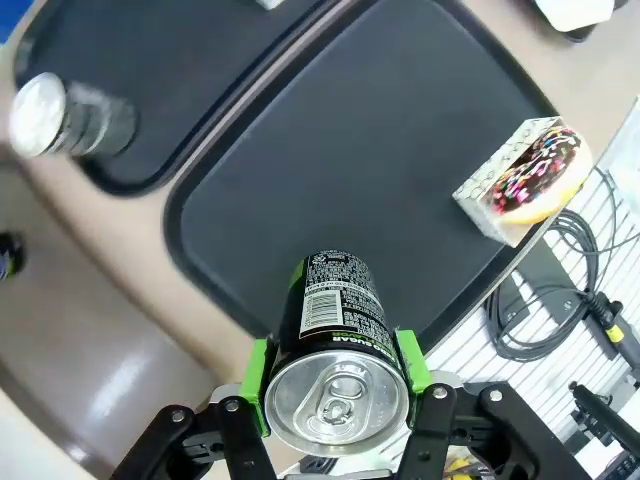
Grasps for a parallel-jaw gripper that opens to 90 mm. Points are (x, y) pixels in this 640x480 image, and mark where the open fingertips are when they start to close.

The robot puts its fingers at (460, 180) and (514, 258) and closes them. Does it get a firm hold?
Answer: No

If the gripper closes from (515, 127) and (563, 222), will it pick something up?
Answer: Yes

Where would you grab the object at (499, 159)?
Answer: [[516, 126], [568, 216]]

